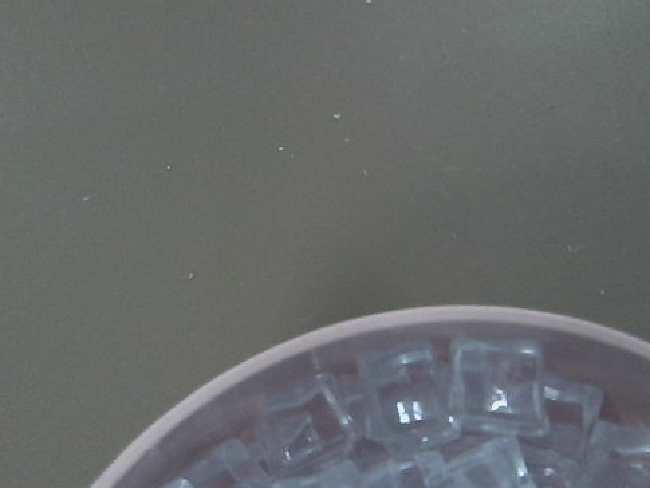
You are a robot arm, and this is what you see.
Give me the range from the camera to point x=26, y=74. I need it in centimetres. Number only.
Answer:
24.9
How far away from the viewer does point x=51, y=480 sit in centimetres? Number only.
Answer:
22.2
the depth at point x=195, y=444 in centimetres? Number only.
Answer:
17.6
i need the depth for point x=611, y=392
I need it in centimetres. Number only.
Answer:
17.3
